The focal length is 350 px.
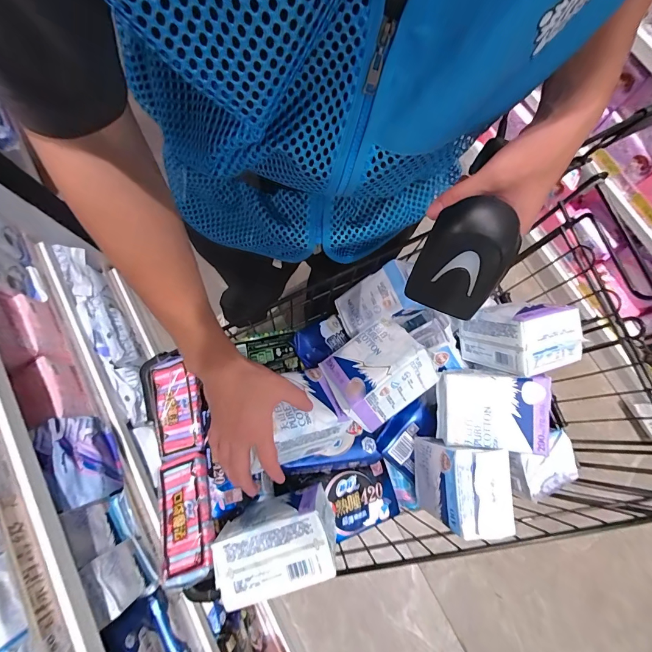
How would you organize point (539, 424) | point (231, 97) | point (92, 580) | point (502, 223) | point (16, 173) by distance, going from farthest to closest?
point (16, 173) → point (92, 580) → point (539, 424) → point (502, 223) → point (231, 97)

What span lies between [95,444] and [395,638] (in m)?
1.056

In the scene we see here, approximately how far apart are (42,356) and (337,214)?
716 millimetres

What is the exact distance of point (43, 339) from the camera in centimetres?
78.3

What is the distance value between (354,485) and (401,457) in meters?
0.080

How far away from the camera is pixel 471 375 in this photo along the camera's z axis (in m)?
0.437

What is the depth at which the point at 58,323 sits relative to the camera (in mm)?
850

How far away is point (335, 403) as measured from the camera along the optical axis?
43.9 centimetres

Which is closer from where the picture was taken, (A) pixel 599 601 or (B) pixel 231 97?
(B) pixel 231 97

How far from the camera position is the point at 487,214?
26.1 cm

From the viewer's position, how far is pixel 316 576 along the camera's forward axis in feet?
1.238

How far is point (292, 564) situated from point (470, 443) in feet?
0.823

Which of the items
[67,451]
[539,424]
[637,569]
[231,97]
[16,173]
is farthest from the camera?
[637,569]

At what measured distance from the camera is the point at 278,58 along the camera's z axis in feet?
0.632

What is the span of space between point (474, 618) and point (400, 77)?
144.7 cm

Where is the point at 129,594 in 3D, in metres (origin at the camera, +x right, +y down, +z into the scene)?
(-0.330, 0.453, 0.592)

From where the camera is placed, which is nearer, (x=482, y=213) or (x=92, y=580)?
(x=482, y=213)

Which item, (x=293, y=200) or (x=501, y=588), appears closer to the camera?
(x=293, y=200)

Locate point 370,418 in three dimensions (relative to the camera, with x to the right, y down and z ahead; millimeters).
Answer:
(59, 121, 451)

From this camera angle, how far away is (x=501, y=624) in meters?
1.072

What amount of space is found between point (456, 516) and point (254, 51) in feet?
1.517

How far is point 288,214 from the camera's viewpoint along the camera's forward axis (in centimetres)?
41.8

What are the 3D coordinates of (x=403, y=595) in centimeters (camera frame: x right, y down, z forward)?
(24.9, 86.1, 110.3)
